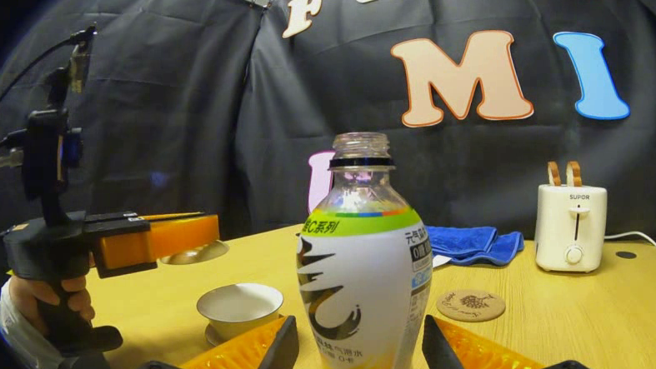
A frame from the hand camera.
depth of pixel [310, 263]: 9.8 cm
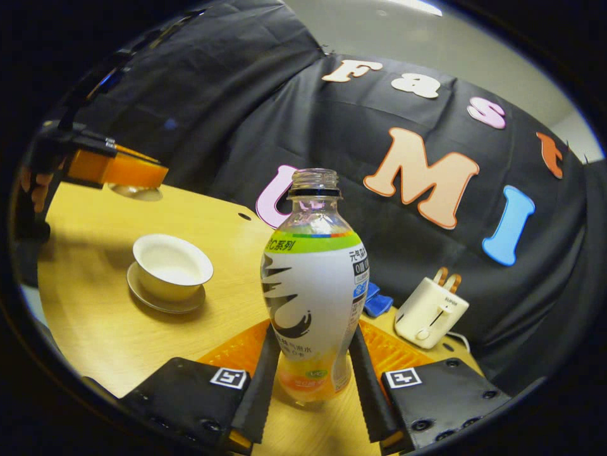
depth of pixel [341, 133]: 73.0 cm
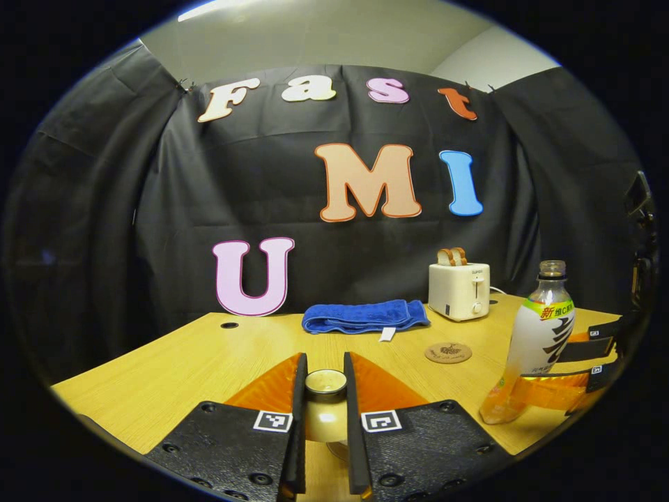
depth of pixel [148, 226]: 54.4 cm
